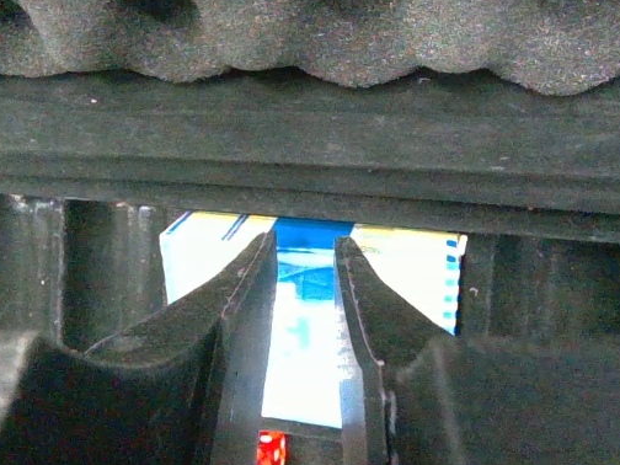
the red die distance (gripper tips)	8.3 centimetres
